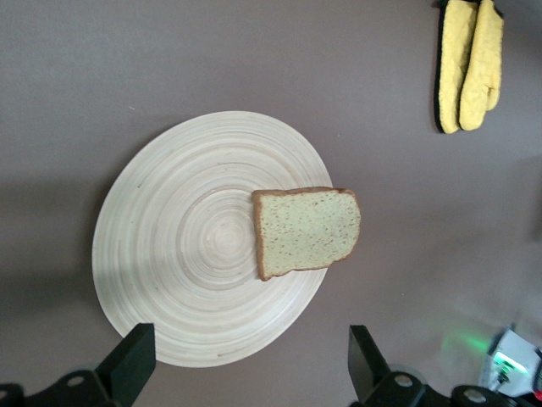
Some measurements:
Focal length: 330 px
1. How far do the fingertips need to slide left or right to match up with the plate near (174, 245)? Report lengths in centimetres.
9.9 cm left
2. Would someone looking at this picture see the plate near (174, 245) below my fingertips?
no
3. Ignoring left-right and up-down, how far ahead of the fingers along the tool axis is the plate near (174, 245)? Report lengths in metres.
approximately 0.197 m
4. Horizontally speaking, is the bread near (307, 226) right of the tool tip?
yes
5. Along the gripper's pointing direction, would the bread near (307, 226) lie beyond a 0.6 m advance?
no
